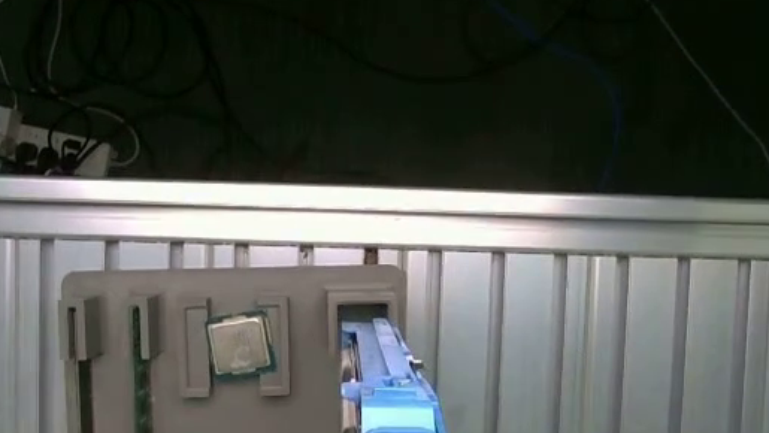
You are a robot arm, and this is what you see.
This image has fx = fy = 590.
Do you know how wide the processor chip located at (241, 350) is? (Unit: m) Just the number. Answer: 0.034
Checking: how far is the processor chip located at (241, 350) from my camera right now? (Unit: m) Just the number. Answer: 0.345
